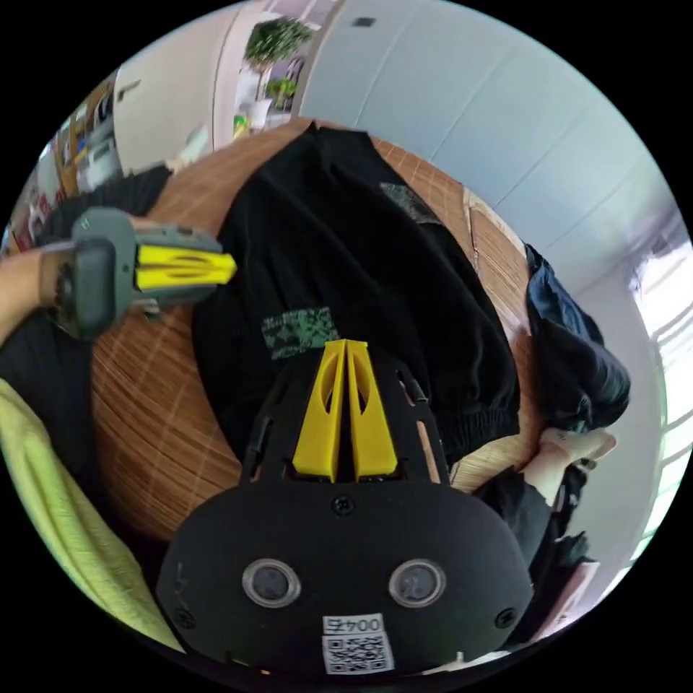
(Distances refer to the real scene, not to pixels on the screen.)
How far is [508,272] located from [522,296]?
0.09 m

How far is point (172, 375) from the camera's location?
0.19 meters

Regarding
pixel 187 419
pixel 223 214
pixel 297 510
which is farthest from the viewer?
pixel 223 214

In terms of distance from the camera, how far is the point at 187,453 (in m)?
0.17

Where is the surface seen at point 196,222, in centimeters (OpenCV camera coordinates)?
(-25.4, -21.7, 24.1)

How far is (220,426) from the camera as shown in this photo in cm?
19.3

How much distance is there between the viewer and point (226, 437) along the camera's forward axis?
0.19 metres

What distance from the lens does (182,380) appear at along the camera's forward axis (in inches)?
7.61

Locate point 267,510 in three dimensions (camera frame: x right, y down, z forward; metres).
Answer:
(-0.022, 0.043, 0.043)

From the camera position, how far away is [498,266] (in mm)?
496

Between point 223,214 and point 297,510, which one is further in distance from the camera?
point 223,214

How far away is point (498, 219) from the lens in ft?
2.06

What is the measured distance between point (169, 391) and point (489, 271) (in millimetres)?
724

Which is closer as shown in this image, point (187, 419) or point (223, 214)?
point (187, 419)

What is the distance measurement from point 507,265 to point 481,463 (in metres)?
0.64

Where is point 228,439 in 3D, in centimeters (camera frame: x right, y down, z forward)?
(-13.2, 9.6, 18.9)

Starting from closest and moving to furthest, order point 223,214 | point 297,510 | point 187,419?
point 297,510
point 187,419
point 223,214

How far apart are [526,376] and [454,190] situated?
718 mm

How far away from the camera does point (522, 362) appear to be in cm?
39.7

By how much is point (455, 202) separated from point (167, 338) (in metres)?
0.88

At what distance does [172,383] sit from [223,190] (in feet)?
1.18

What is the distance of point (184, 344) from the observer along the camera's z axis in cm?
20.3
